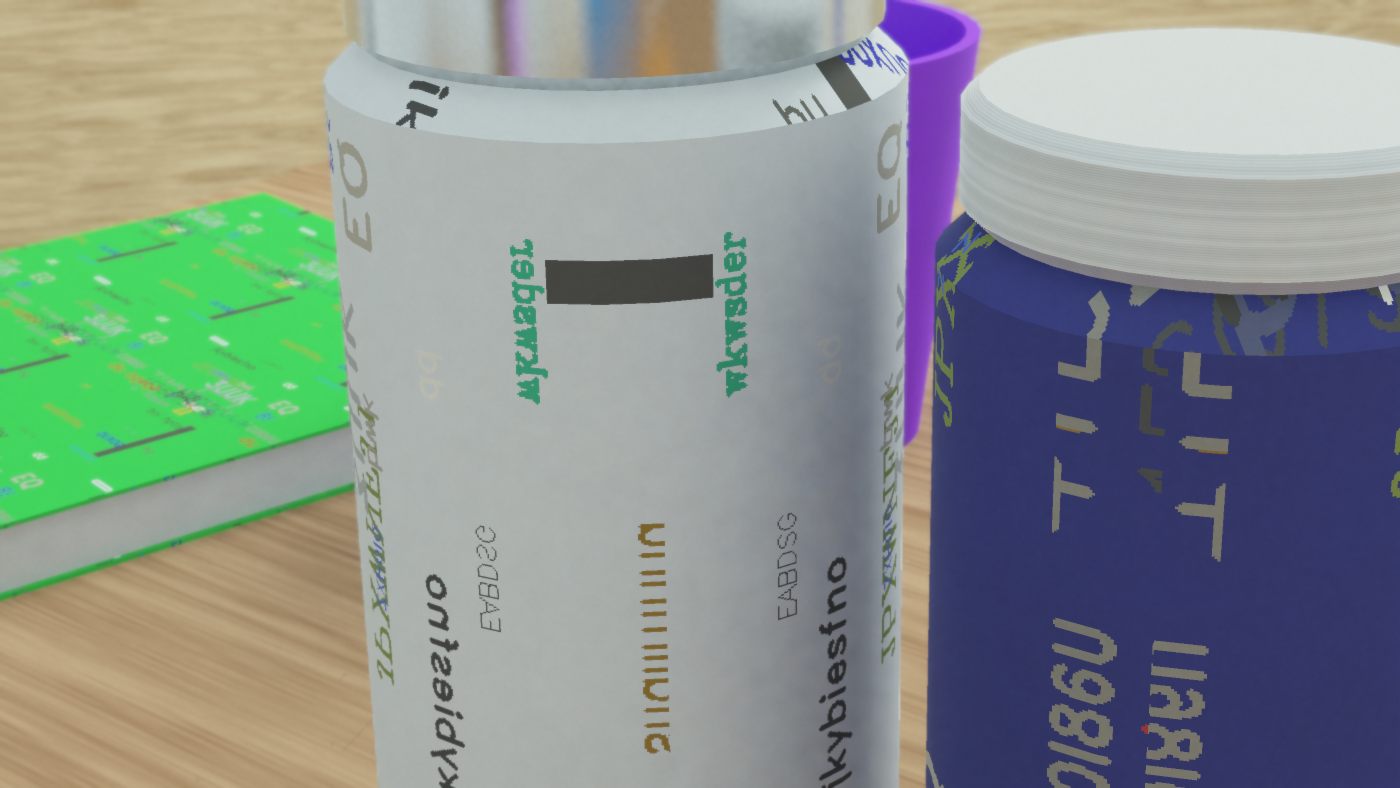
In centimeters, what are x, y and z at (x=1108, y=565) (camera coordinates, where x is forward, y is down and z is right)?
(26.1, 1.9, 4.4)

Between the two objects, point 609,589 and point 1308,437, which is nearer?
point 1308,437

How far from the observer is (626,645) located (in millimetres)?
307

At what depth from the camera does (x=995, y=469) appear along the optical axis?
0.27 metres

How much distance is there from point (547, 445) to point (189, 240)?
1.136 feet

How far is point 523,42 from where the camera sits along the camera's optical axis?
283mm

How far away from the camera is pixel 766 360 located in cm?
29.8

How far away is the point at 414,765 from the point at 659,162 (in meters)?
0.10

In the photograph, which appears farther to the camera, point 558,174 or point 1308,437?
point 558,174

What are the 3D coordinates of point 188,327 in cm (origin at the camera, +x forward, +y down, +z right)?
(56.0, -1.5, -11.9)

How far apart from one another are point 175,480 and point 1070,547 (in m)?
0.26

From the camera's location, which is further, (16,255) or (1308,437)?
(16,255)

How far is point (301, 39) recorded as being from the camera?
3.26 meters

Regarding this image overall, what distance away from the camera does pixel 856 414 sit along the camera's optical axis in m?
0.31

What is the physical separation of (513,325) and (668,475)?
1.06 inches

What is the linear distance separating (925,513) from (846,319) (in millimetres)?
193

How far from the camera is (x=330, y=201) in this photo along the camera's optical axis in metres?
0.71

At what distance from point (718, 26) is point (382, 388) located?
0.217 feet

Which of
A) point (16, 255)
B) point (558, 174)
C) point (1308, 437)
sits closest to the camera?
point (1308, 437)

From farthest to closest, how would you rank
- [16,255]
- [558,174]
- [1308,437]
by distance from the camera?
[16,255]
[558,174]
[1308,437]

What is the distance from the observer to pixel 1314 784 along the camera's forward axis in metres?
0.27

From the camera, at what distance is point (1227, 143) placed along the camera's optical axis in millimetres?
248

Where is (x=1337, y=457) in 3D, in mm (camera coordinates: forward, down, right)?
(252, 7, 67)
